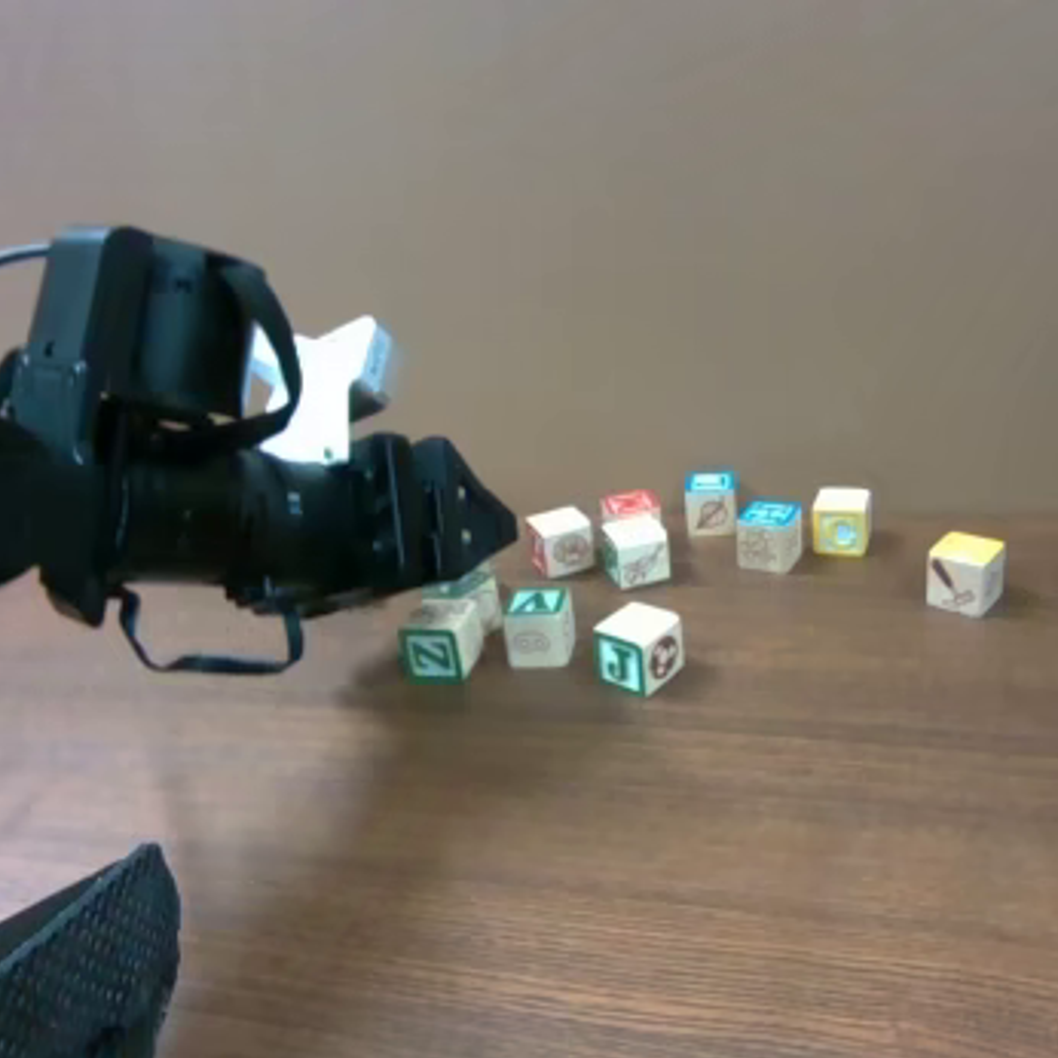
the whitish wooden cube @ (637,640) how wide
Use m. A rough figure will do. Answer: It's about 0.04 m across.
Tell me how far into the scene the whitish wooden cube @ (637,640) sits, measured from the camera. Use m. A rough figure will do. Answer: 0.46 m from the camera.
